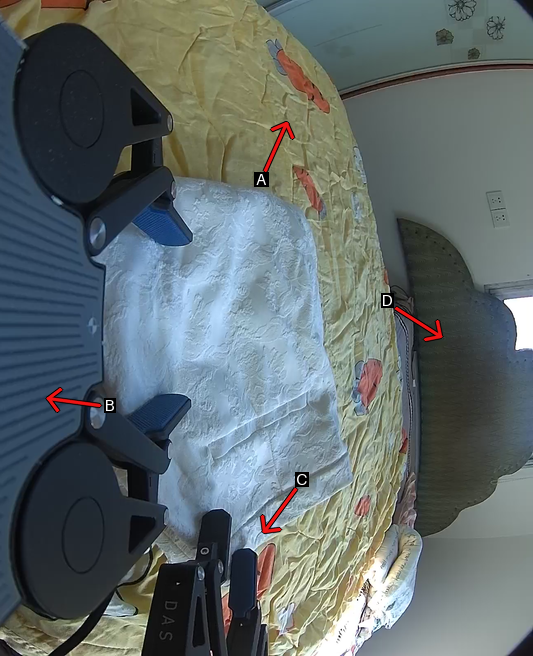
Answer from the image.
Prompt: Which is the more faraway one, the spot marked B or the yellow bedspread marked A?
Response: the yellow bedspread marked A

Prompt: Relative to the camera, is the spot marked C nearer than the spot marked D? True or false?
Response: true

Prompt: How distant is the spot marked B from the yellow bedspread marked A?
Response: 0.440m

